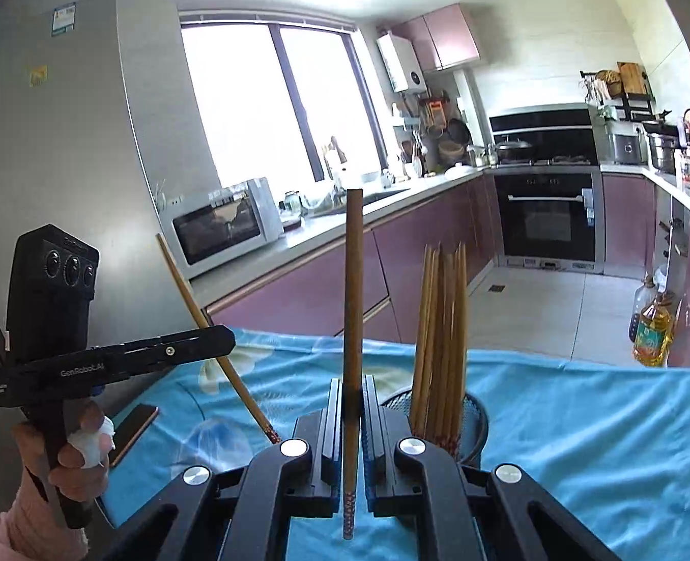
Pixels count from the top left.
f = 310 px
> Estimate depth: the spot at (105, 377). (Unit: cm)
11.7 centimeters
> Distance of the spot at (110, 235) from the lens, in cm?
51.3 centimeters
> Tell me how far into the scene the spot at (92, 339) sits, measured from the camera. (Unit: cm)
47.7 centimeters
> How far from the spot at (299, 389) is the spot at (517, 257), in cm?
225.8 centimeters
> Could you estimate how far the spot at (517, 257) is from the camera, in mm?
2161 millimeters
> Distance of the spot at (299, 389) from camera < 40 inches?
yes
